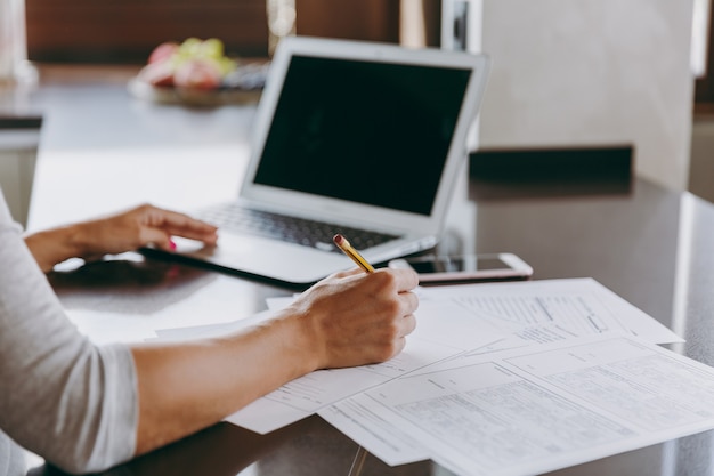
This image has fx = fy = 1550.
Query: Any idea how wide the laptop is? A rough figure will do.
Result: 0.4 m
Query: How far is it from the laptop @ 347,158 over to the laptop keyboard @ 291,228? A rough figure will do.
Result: 0.1 m
